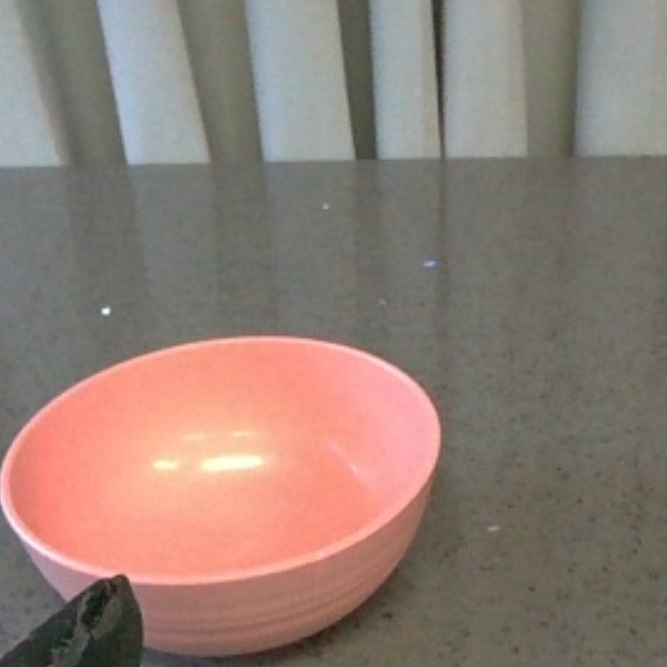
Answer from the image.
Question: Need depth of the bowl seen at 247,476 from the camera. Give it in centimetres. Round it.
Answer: It's roughly 38 cm from the lens.

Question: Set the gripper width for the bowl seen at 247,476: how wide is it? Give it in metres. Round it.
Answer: 0.12 m, roughly.

